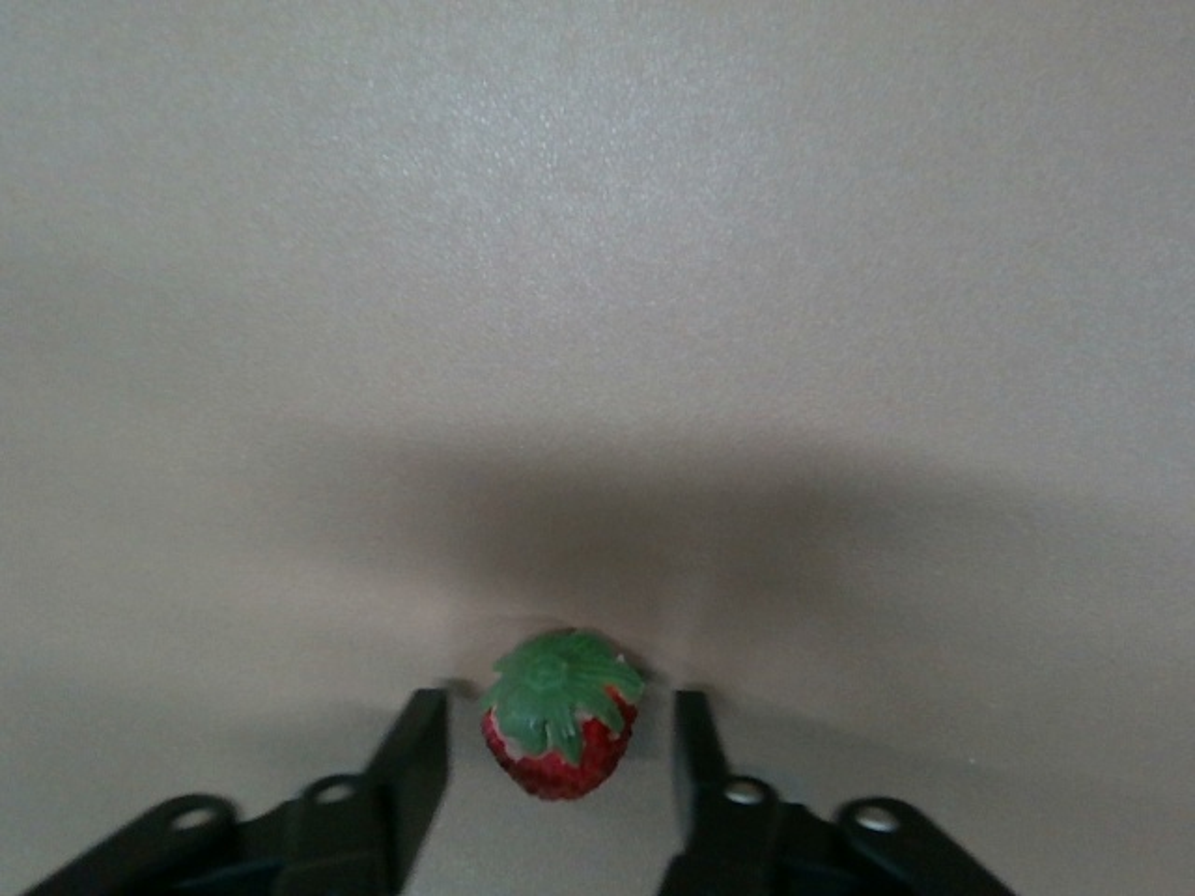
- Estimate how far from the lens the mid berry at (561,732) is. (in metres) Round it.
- It's 0.14 m away.
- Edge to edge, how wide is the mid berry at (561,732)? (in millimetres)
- Best guess: 30 mm.
